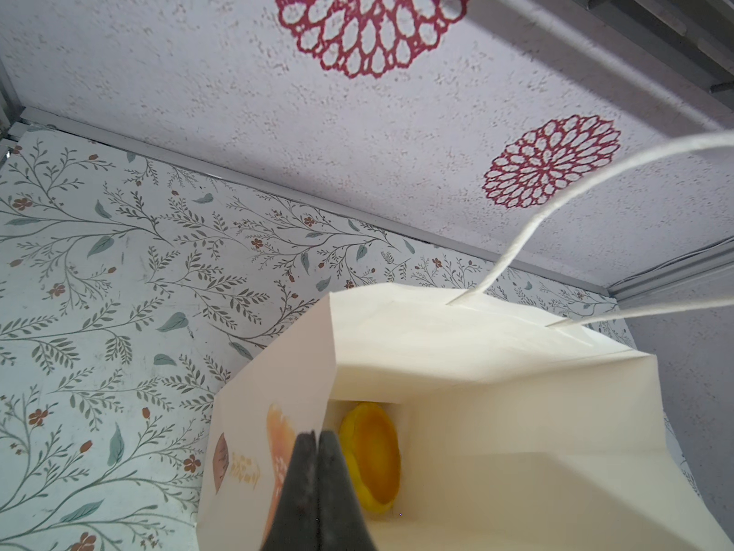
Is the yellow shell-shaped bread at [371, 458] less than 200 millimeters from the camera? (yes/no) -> No.
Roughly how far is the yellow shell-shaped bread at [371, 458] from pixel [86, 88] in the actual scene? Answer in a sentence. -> They're about 521 millimeters apart.
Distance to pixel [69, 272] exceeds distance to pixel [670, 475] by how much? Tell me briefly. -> 100 millimeters more distance.
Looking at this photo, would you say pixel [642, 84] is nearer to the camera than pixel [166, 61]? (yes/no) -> No.
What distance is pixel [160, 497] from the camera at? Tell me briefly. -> Roughly 252 millimeters from the viewpoint.
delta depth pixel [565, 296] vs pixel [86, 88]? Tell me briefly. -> Approximately 382 millimeters.
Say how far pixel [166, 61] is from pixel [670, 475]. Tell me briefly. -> 521 millimeters
